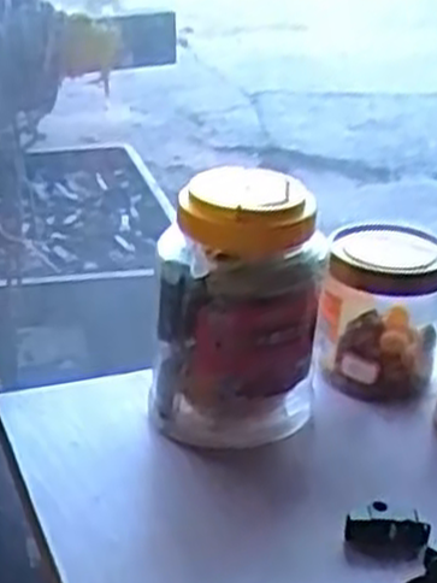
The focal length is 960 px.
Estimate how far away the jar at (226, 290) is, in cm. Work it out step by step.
Opposite edges: (246, 166), (232, 447)
Actual size: about 18.6 cm
Apparent size = sqrt((246 - 232)^2 + (447 - 166)^2) = 281 px
Depth = focal length * actual size / apparent size = 960 * 18.6 / 281 = 63.5 cm
